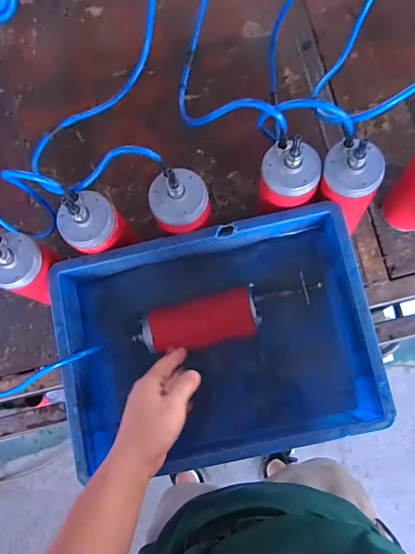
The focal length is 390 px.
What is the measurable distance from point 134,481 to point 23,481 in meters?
1.266

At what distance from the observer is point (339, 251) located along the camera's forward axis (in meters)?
0.502

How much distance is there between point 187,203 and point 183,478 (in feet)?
3.273

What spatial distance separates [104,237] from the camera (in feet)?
1.698

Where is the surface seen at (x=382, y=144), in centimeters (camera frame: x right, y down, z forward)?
(29.8, -21.6, 66.7)

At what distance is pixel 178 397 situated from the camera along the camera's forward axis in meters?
0.426

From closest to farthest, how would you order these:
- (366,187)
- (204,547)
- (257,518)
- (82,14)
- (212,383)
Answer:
(204,547) < (257,518) < (366,187) < (212,383) < (82,14)

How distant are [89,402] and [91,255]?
7.88 inches

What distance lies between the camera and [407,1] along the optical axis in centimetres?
71.6

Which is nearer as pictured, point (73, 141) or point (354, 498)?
point (354, 498)

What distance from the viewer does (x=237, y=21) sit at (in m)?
0.779

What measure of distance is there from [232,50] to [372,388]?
2.053 ft

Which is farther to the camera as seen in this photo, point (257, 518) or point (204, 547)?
point (257, 518)

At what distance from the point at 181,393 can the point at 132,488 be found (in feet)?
0.360

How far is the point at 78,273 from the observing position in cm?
54.7

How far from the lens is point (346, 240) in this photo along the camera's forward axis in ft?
1.616

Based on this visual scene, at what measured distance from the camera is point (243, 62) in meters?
0.735

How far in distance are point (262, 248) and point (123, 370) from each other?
281 millimetres

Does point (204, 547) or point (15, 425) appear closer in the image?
point (204, 547)

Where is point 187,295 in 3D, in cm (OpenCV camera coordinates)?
(-2.8, 3.4, 59.6)

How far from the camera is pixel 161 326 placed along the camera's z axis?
0.571m

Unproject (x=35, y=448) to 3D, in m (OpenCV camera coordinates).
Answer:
(-0.630, 0.646, 1.400)

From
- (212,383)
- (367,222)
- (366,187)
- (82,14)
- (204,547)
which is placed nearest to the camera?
(204,547)
